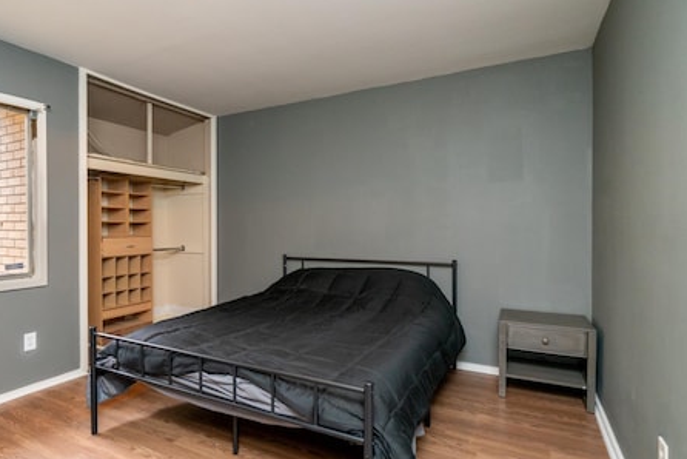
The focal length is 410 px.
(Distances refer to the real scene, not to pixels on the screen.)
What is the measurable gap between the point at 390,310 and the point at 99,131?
3.57 meters

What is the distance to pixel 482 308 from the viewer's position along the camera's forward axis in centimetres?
338

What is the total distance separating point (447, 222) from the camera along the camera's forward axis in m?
3.48

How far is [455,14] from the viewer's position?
2508mm

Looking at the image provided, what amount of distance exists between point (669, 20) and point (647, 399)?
138 centimetres

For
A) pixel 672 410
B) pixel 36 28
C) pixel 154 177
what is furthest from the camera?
pixel 154 177

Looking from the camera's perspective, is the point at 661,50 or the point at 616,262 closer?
the point at 661,50

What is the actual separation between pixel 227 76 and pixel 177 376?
7.84 ft

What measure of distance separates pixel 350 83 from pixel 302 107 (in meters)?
0.63

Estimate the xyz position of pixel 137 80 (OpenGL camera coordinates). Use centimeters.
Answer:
(-175, 126, -324)

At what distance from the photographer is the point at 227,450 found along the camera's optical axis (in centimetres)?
202

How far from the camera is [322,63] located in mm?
3111

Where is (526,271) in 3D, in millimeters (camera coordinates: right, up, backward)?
(1332, -319, -3281)

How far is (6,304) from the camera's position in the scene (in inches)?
95.2

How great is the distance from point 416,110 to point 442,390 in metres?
2.22

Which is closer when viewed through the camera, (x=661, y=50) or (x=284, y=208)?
(x=661, y=50)

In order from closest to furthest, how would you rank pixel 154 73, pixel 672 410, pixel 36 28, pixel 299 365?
1. pixel 672 410
2. pixel 299 365
3. pixel 36 28
4. pixel 154 73

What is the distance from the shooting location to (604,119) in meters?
2.66

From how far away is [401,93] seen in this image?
11.9ft

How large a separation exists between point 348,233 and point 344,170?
0.59 meters

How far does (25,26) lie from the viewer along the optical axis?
2.26 meters

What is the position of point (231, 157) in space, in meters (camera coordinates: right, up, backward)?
(-1.24, 0.78, -4.32)
